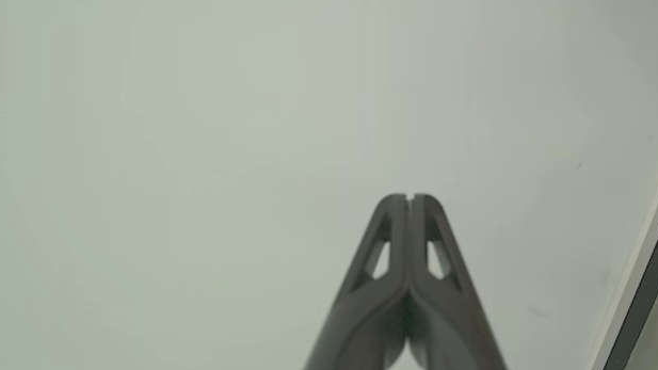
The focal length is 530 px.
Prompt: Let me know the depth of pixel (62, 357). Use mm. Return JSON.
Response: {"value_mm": 913}

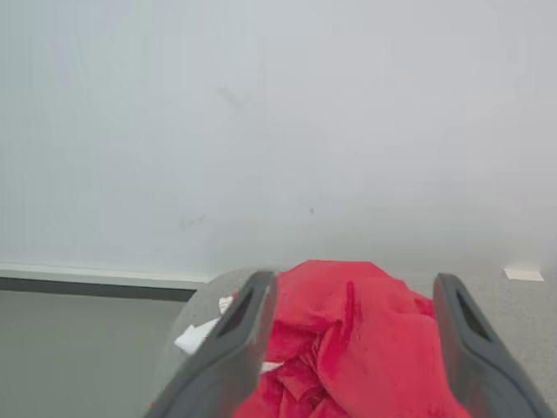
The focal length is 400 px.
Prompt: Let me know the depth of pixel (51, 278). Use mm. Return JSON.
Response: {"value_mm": 806}

